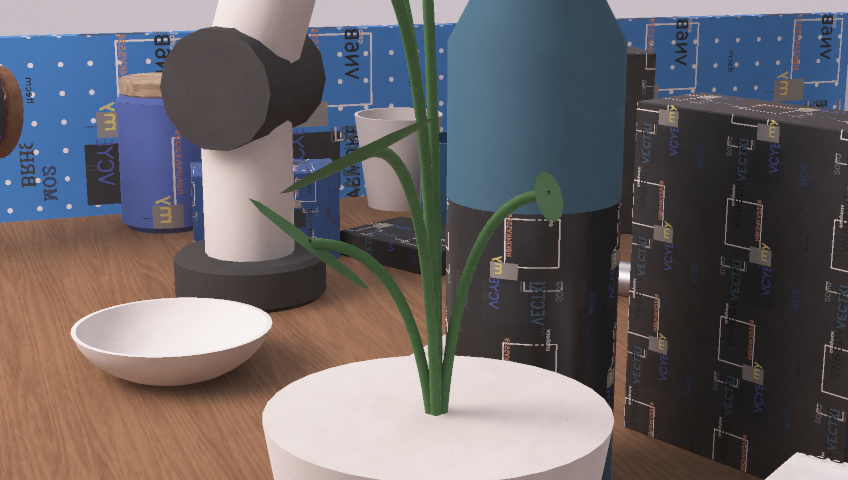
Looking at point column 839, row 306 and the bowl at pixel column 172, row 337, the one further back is the bowl at pixel column 172, row 337.
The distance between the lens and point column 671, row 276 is 75.5 cm.
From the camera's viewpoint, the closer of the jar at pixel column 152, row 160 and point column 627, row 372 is point column 627, row 372.
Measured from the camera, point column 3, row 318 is 100.7 cm away.
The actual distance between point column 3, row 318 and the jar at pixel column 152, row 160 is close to 27.8 cm.
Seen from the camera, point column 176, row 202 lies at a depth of 125.6 cm.
